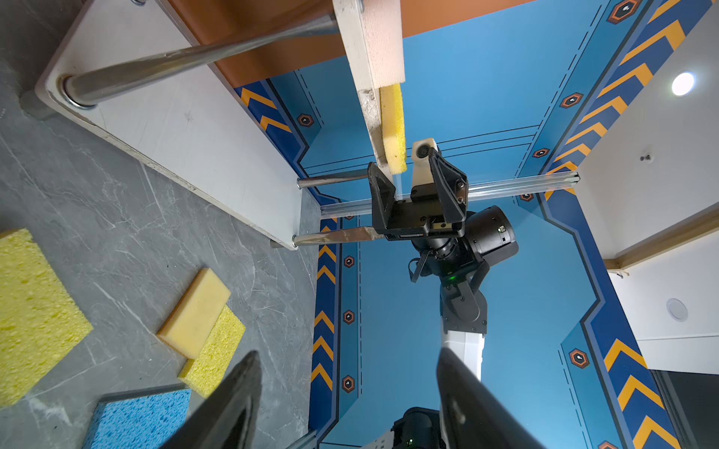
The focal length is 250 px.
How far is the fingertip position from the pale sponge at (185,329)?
approx. 39.4 cm

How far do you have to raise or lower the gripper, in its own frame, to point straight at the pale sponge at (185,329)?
down: 22.3 cm

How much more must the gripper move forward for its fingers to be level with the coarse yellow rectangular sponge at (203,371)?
approx. 20.6 cm

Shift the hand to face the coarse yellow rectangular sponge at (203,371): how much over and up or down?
left: 23.7 cm, down: 30.5 cm

